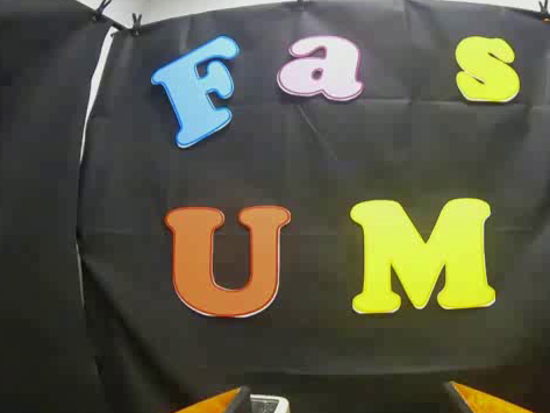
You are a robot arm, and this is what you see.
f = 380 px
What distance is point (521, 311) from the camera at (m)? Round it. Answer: 0.67 m
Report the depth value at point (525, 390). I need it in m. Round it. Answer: 0.63 m
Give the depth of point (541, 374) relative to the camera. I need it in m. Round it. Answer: 0.63 m
